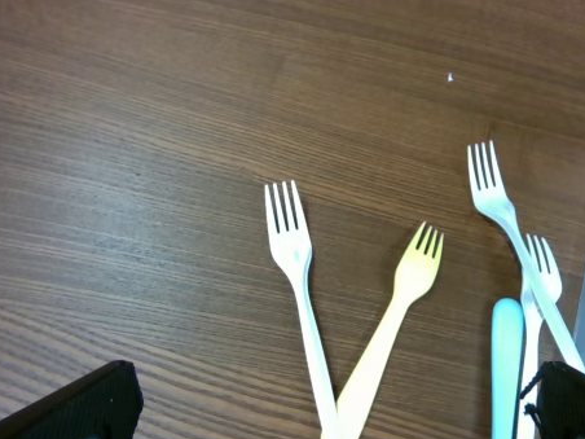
Q1. Suppose a pointer is wrongly resting on the blue fork at (505, 374) instead of the plain white fork at (302, 297). To fix it, should it slide left or right in the picture?
A1. Left

Q2. If this image were rotated a full 360 degrees, on which side of the blue fork at (505, 374) would the plain white fork at (302, 297) be, right or left?
A2. Left

Q3. In a per-half count of items, which half's total, left or right, does the cream fork at (387, 321) add to?
A3. Right

